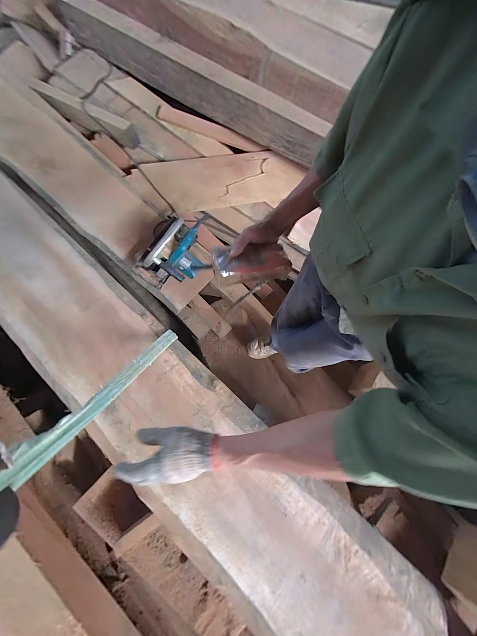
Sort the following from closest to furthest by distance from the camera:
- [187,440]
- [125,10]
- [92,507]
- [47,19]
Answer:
1. [187,440]
2. [92,507]
3. [125,10]
4. [47,19]

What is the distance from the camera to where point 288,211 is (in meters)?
0.482

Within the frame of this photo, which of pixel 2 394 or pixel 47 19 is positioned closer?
pixel 2 394

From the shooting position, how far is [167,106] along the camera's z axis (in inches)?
60.74

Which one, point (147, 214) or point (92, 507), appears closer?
point (92, 507)

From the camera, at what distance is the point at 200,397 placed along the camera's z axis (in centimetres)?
90.4

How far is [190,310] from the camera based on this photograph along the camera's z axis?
1.310 metres

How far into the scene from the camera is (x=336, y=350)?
65.9 centimetres

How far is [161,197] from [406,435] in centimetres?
158.8

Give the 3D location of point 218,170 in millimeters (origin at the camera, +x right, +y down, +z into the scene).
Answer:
(-124, -938, 1477)

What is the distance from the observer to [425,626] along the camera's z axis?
0.687 m

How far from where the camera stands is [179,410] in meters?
0.891

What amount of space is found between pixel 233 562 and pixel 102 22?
8.880 feet

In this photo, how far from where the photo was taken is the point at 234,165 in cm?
154.1

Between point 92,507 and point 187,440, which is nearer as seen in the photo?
point 187,440

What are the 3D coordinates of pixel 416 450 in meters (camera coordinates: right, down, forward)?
(0.178, 0.133, 0.233)

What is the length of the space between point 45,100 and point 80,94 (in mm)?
206

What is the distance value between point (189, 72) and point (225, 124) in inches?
12.24

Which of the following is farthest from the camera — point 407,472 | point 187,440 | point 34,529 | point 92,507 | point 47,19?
point 47,19

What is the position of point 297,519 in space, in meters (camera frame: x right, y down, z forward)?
(0.196, 0.669, 0.772)

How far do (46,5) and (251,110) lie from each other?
141.0cm

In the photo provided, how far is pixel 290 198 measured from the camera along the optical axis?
18.29 inches

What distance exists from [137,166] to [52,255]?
773mm
